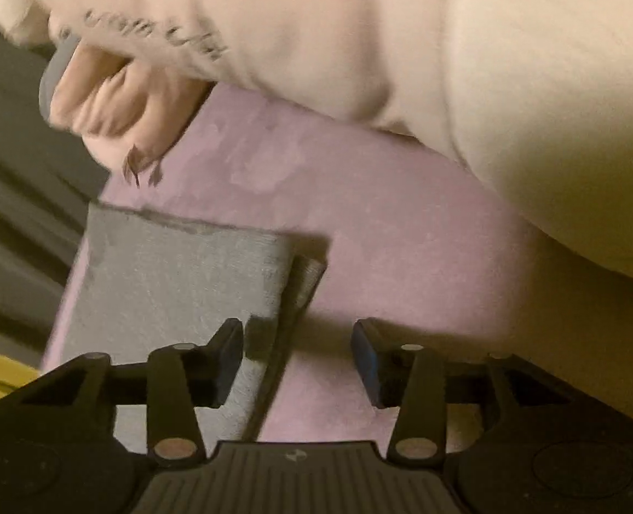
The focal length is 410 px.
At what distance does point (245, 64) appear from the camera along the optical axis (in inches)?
5.63

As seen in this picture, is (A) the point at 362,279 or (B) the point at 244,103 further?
(B) the point at 244,103

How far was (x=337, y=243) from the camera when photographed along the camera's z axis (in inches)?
8.45

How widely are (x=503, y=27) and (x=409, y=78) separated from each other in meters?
0.037

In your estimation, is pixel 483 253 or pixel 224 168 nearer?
pixel 483 253

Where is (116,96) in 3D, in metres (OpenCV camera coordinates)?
(-0.185, -0.147, 0.322)

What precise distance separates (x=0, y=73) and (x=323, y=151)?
4.597 feet

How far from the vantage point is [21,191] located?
108.6 cm

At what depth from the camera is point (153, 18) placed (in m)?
0.150

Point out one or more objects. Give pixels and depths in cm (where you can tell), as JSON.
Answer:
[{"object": "pink sheet", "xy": [373, 245], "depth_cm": 19.8}, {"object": "grey pant leg", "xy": [182, 272]}]

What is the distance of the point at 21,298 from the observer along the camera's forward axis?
1097 millimetres

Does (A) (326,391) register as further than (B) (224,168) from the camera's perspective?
No

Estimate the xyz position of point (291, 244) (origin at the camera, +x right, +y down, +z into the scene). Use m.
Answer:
(-0.014, -0.006, 0.219)

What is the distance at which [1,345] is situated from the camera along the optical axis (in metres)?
1.021

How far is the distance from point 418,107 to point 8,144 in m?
1.440

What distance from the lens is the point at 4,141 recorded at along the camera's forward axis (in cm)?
102.2

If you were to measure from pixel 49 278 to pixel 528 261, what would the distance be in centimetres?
143.2

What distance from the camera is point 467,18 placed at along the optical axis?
0.238 ft
